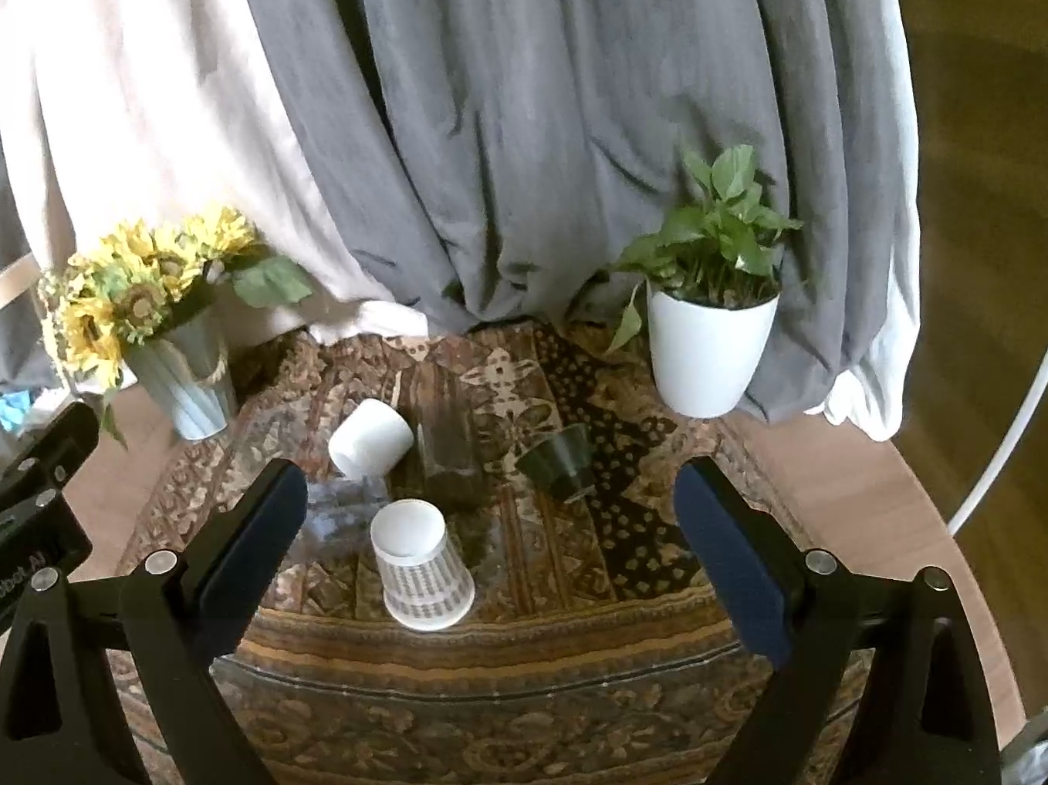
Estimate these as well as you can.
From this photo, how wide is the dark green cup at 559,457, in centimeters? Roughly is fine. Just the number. 6
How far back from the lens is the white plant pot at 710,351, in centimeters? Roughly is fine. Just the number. 42
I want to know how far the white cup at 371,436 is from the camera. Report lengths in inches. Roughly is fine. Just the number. 17
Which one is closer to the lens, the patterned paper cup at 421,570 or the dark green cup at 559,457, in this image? patterned paper cup
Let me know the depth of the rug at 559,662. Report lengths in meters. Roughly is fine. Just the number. 0.28
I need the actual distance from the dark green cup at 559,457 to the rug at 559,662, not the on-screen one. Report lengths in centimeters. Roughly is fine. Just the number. 17
